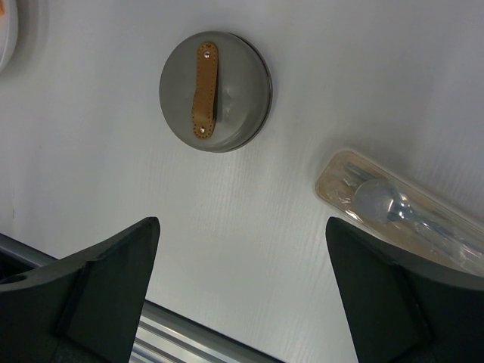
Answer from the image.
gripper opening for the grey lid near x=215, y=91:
11 centimeters
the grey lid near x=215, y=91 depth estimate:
26 centimeters
